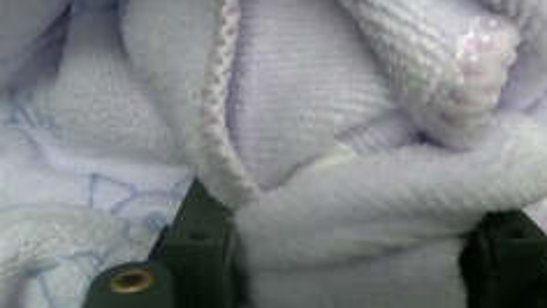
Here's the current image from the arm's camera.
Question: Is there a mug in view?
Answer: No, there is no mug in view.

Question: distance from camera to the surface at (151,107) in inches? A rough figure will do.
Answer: The surface at (151,107) is at a depth of 4 inches.

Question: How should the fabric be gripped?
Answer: Pinch a raised fold firmly between the jaws, since the cloth is soft and won't be damaged by a secure grip.

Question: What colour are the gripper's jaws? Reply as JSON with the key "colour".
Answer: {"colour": "black"}

